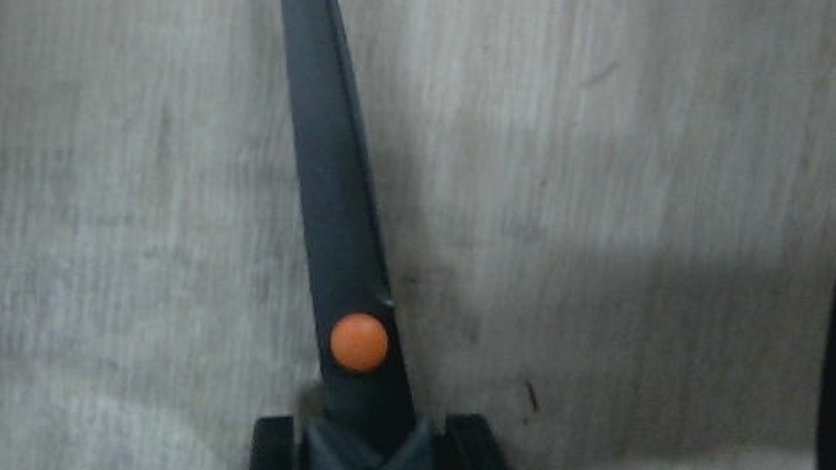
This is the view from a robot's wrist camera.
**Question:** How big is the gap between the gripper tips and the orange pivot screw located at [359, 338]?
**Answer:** 0.034m

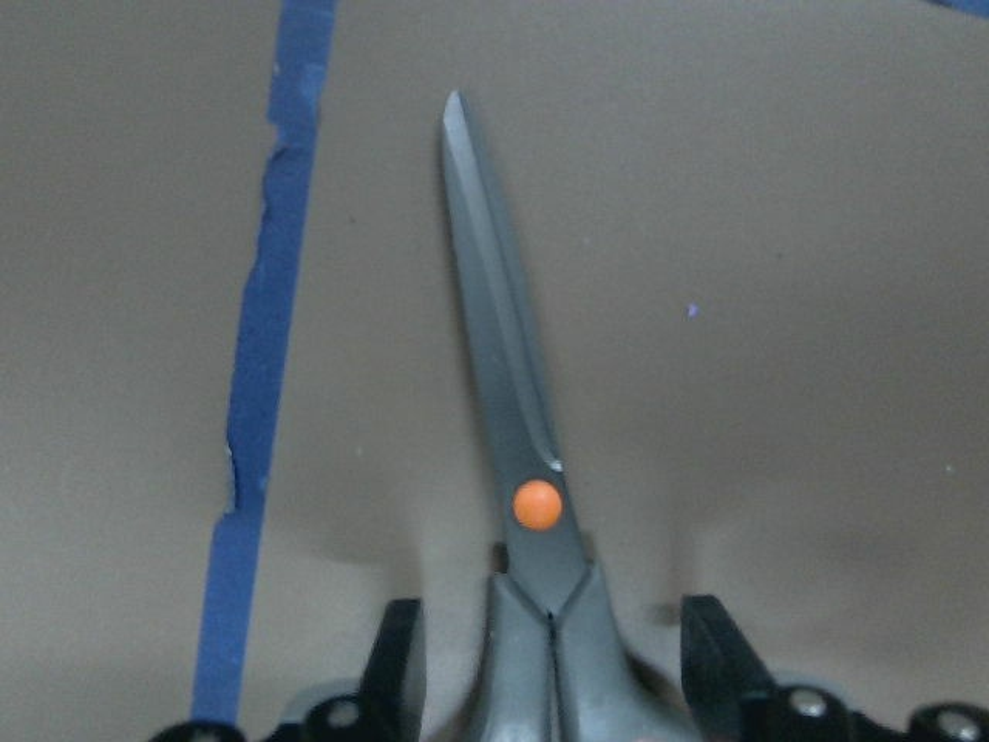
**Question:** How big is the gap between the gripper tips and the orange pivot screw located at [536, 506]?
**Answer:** 0.035m

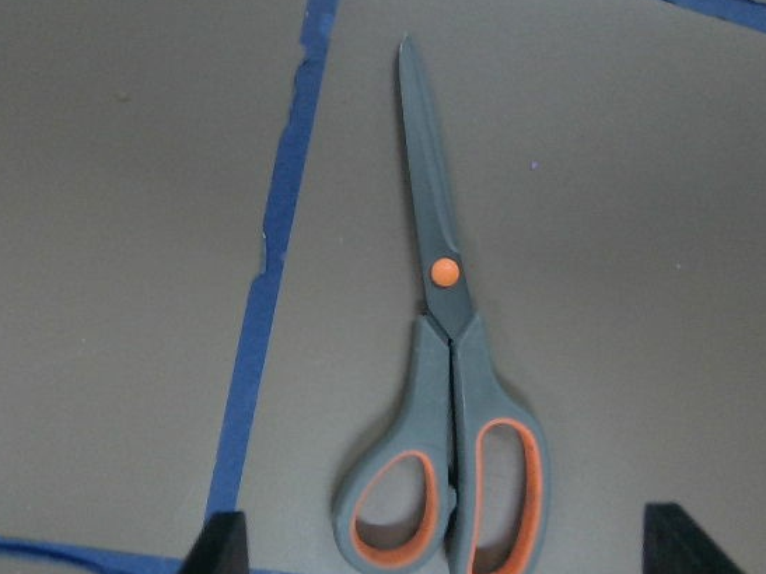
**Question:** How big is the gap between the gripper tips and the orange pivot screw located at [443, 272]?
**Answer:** 0.090m

